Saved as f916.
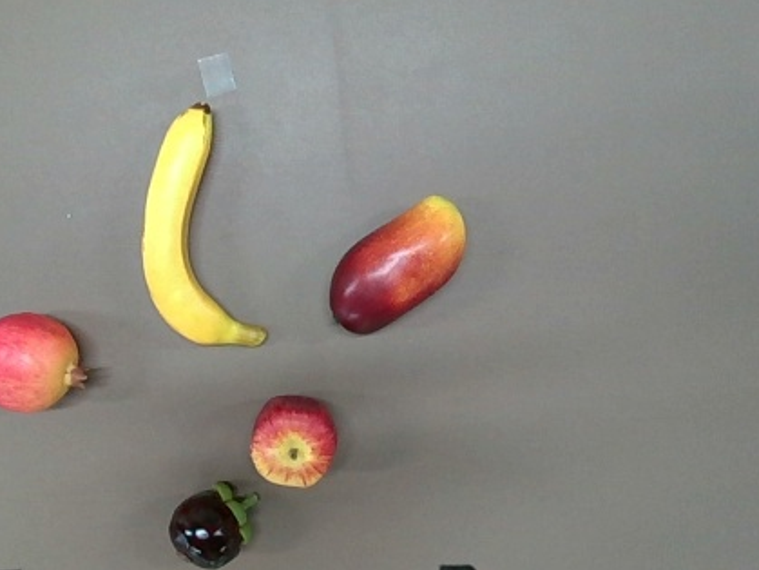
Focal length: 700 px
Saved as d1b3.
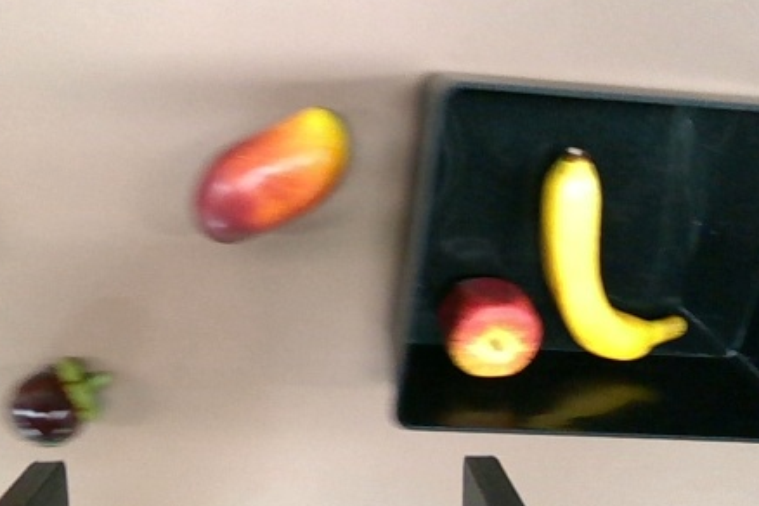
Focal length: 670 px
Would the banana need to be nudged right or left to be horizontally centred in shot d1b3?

left

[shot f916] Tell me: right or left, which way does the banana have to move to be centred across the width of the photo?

right

